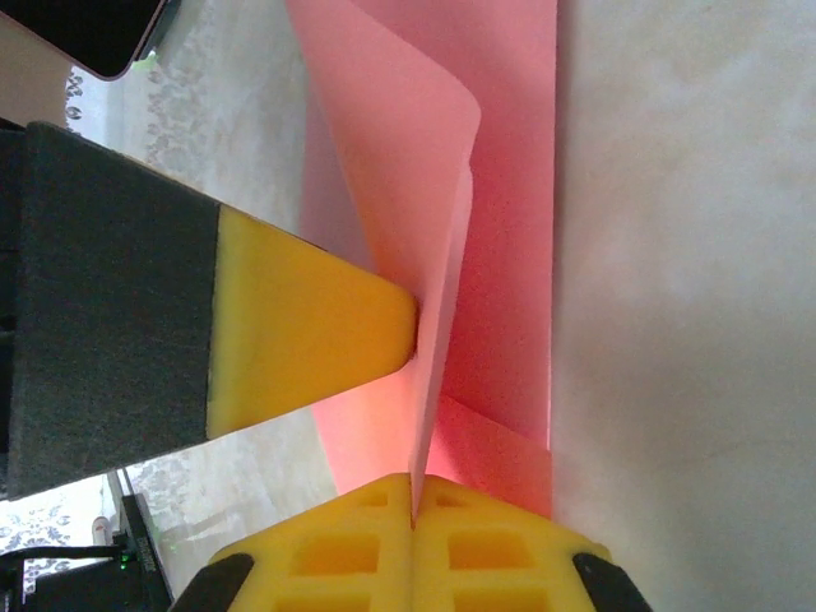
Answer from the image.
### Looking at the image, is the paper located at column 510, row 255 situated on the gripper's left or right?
Right, no doubt.

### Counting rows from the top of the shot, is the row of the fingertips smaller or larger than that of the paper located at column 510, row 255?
The row number is larger for the fingertips.

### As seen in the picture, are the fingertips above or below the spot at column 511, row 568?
In the picture, the fingertips are above the spot at column 511, row 568.

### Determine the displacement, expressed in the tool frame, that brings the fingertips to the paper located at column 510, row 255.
You'd move 17 mm right, 43 mm up and 15 mm forward.

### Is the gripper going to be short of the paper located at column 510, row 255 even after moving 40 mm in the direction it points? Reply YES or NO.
NO

